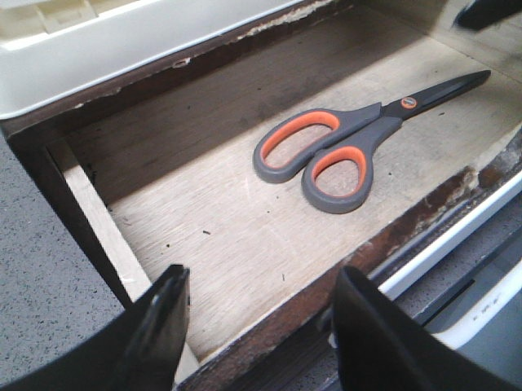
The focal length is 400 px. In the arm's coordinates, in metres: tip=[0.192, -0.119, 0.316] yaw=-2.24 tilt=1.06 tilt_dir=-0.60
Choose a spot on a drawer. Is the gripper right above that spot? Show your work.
Drawer: pixel (205, 236)
Going straight down, the gripper lands at: (264, 315)
Gap right in the image ≈ -0.040 m
Gap up in the image ≈ 0.075 m
Image right, in the arm's axes = (cos(yaw), sin(yaw)) = (cos(-2.24), sin(-2.24)) = (-0.620, -0.784)
Image up, in the arm's axes = (-sin(yaw), cos(yaw)) = (0.784, -0.620)
Move = gap right * image right + gap up * image up = -0.040 * (-0.620, -0.784) + 0.075 * (0.784, -0.620) = (0.084, -0.015) m
Goal = tip + move = (0.192, -0.119) + (0.084, -0.015) = (0.276, -0.134) m
Distance to move = sqrt(0.084^2 + (-0.015)^2) = 0.085 m
Lined up (within 0.02 m)? 0.085 >= 0.02, so no
